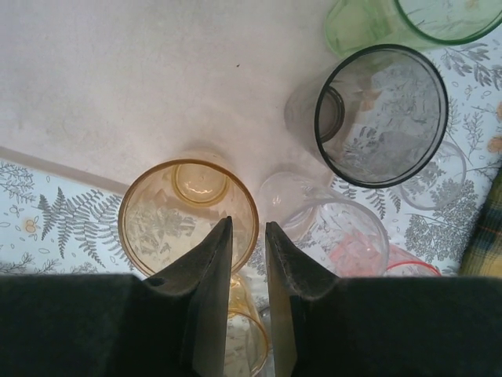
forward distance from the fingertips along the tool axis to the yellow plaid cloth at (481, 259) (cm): 8.5
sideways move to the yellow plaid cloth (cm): 26.8 right
